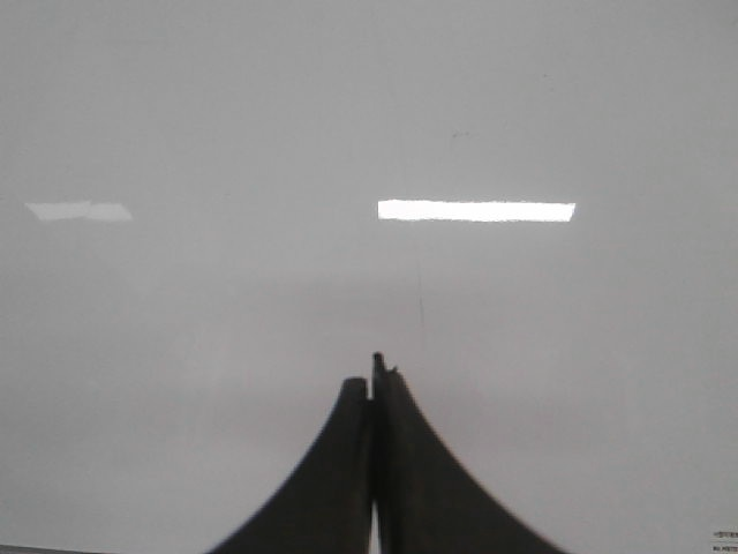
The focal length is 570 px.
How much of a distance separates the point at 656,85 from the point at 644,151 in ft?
0.112

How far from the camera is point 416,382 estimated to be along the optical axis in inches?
12.32

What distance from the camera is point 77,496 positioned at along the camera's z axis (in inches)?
13.36

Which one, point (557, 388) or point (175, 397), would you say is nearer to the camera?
point (557, 388)

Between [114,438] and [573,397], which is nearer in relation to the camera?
[573,397]

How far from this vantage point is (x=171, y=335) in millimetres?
330

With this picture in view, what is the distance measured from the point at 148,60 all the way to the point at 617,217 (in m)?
0.274

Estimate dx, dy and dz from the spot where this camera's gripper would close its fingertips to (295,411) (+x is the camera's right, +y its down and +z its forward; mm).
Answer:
(-43, 52, 206)

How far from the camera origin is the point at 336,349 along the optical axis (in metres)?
0.318

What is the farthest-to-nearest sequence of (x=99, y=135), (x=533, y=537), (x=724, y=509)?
1. (x=99, y=135)
2. (x=724, y=509)
3. (x=533, y=537)

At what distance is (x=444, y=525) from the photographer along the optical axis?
0.065 m

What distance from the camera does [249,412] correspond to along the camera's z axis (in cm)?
32.5

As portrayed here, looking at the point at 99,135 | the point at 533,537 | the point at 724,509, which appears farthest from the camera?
the point at 99,135

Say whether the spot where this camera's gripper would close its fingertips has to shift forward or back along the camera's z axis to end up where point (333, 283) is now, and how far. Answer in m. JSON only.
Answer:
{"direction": "forward", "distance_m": 0.201}

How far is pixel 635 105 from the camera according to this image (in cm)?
29.7

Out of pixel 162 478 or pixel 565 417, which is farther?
pixel 162 478

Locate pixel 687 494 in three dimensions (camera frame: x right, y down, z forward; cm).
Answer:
(16.7, 12.0, 29.8)

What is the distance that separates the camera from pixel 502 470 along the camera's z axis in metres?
0.309

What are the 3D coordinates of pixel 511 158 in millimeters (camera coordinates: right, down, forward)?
(78, -56, 305)

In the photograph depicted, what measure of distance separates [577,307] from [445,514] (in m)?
0.255

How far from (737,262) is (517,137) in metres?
0.128

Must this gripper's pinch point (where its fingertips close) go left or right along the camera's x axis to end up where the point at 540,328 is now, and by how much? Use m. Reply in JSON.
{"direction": "right", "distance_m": 0.090}

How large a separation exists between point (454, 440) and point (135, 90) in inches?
10.53

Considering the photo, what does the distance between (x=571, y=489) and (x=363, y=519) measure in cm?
27.4

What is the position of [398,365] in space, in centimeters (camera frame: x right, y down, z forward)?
(1.8, 5.6, 31.4)

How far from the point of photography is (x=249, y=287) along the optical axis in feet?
1.062

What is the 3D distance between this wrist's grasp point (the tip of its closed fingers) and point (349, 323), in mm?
201
